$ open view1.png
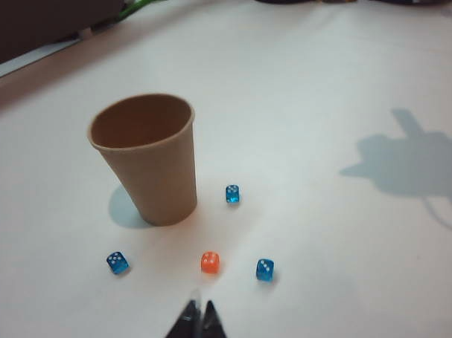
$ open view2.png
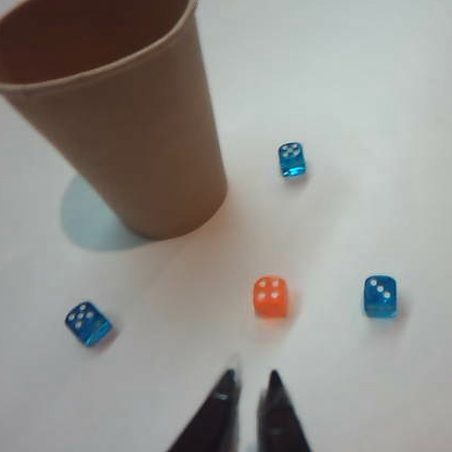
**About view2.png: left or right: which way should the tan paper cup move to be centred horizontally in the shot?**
right

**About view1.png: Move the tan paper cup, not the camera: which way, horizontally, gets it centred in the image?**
right

